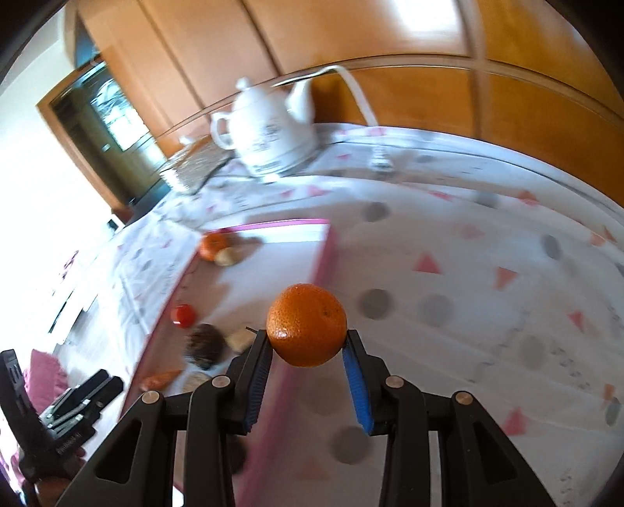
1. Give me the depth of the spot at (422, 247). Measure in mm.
~216 mm.
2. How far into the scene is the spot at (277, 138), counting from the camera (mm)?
~342 mm.
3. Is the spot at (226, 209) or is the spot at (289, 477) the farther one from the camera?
The spot at (226, 209).
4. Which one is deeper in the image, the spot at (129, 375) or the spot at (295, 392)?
The spot at (129, 375).
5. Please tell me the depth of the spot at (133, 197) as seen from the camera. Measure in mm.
~3054 mm.
